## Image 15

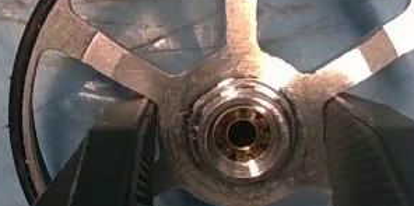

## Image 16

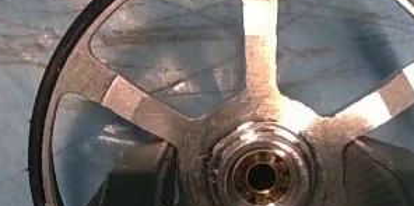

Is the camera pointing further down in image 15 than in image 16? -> yes
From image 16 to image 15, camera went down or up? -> down
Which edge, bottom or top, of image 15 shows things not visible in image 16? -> bottom
